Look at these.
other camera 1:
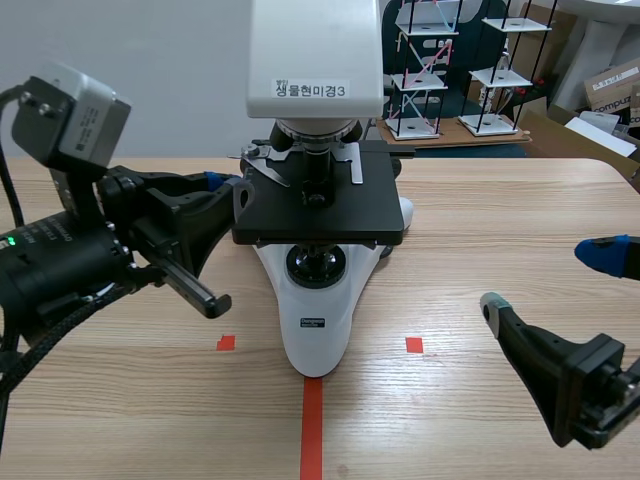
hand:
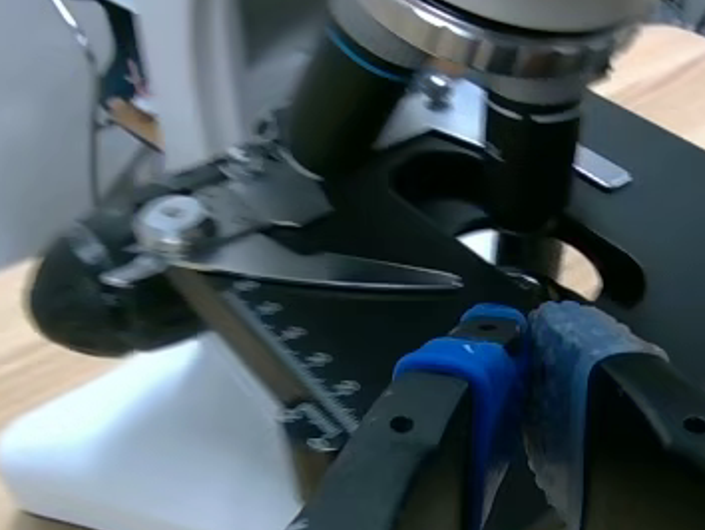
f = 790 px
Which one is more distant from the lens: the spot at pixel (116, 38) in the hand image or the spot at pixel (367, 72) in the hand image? spot at pixel (116, 38) in the hand image
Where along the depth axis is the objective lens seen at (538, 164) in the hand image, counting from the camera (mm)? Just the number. 174
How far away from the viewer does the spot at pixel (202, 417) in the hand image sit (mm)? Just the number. 313
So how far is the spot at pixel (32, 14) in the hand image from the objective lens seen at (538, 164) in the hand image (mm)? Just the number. 1365
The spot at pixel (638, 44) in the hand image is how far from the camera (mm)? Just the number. 694
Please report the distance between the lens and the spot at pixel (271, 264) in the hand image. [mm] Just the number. 185
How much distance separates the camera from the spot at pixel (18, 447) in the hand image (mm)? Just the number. 331
